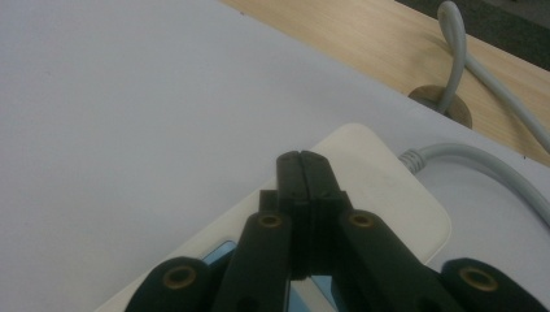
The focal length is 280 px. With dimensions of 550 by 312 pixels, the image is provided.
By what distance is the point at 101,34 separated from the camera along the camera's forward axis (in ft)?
0.594

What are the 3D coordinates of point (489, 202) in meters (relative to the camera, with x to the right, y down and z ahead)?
(0.125, 0.026, 0.161)

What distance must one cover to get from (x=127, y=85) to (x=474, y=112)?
24.1 centimetres

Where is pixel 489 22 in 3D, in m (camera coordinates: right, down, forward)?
(0.909, -0.564, 1.177)

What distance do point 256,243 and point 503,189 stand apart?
17.2 cm

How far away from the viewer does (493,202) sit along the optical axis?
0.162 m

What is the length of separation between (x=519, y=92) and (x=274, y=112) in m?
0.195

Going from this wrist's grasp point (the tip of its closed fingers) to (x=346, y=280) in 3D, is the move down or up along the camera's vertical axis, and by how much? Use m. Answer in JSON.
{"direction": "down", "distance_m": 0.022}

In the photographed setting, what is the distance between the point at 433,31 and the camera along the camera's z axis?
0.233 m

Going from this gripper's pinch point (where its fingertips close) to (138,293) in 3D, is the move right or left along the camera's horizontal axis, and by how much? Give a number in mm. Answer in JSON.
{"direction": "left", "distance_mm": 35}

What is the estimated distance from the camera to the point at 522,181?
0.160 m

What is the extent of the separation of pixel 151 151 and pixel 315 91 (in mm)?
105

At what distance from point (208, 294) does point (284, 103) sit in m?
0.134

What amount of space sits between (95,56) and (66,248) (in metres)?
0.115

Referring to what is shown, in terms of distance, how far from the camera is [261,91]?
0.176m

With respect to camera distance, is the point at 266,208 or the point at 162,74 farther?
the point at 162,74

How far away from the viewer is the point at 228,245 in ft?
0.384

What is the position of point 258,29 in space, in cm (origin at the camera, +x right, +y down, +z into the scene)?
(-1.0, -8.7, 19.1)

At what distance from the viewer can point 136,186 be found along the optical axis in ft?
0.497

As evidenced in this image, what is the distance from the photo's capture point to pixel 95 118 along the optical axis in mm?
162

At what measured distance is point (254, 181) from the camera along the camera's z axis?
158 mm

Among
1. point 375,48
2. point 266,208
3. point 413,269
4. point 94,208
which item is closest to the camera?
point 413,269

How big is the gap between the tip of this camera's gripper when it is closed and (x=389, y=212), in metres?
0.048

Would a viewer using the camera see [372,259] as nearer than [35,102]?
Yes

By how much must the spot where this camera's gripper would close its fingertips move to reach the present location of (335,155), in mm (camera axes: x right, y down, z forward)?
(20, -9, 21)

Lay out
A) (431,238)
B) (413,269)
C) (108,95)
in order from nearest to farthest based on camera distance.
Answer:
(413,269), (431,238), (108,95)

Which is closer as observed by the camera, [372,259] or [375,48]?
[372,259]
